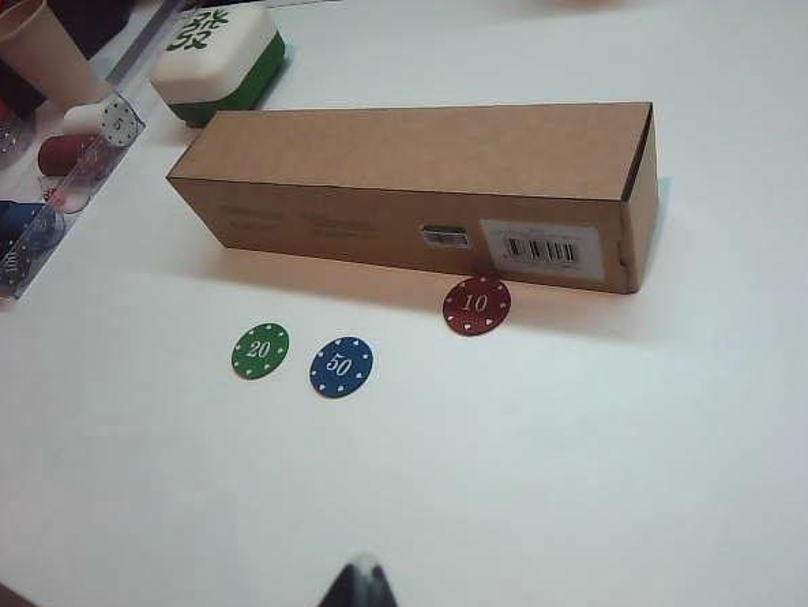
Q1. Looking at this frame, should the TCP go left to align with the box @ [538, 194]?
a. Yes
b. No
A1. b

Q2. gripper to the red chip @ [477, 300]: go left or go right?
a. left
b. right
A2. b

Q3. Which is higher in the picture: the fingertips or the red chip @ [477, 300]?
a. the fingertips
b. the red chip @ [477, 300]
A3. b

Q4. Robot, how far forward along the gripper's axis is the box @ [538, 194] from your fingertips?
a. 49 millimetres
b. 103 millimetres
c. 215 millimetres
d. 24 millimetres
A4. c

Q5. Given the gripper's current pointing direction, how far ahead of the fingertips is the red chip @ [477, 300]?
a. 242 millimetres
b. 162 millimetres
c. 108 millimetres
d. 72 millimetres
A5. a

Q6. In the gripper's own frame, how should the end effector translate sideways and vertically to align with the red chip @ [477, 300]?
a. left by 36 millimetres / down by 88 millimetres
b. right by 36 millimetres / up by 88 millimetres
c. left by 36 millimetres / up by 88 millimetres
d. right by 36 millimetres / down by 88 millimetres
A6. d

